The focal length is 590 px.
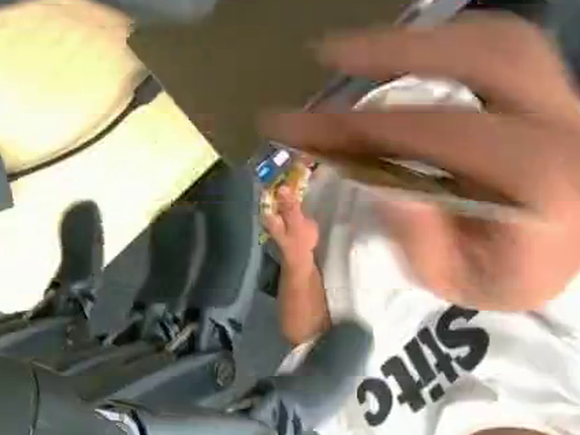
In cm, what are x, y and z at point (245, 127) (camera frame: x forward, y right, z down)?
(25.5, -2.0, -3.8)

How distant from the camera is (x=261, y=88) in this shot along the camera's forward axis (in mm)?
263

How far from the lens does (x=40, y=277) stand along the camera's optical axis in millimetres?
564

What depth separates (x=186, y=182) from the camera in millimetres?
606

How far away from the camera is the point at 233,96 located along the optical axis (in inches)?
10.60

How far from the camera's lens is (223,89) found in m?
0.275

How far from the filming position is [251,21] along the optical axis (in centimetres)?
29.0

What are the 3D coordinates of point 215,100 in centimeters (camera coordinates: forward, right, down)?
(27.4, -3.5, -5.4)

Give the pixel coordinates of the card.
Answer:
(412, 181)

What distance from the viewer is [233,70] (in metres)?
0.278

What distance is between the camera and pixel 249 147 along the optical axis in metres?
0.247
